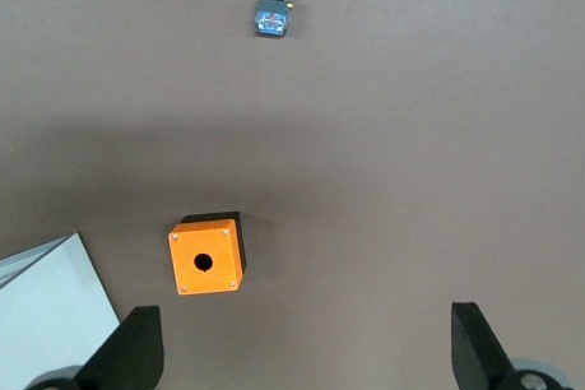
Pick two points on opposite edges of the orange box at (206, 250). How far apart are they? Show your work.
True span ~ 9.6 cm
Edges: (203, 214), (211, 293)
Apparent span = sqrt((211 - 203)**2 + (293 - 214)**2) = 79 px
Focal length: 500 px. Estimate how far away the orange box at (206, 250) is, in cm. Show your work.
Distance = focal length * true span / apparent span = 500 * 9.6 / 79 = 60.8 cm
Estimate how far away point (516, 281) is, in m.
0.650
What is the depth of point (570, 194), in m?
0.630
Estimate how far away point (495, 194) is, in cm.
62.9
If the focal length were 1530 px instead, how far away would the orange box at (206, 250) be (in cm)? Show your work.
Distance = focal length * true span / apparent span = 1530 * 9.6 / 79 = 185.9 cm
